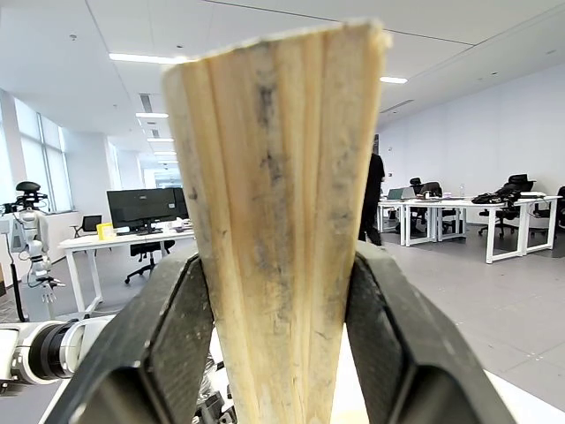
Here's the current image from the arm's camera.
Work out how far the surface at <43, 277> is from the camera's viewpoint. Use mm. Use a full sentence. The surface at <43, 277> is at a depth of 1660 mm.
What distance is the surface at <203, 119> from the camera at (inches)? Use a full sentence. Seen from the camera, the surface at <203, 119> lies at a depth of 2.4 in.
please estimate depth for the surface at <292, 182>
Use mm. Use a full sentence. From where the picture was taken, the surface at <292, 182> is about 66 mm away.
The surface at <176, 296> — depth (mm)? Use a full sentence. From the viewpoint of this photo, the surface at <176, 296> is 64 mm away.
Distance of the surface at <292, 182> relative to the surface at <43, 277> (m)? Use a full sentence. The direct distance between the surface at <43, 277> and the surface at <292, 182> works out to 2.182 m.
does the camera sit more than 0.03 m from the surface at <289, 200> Yes.
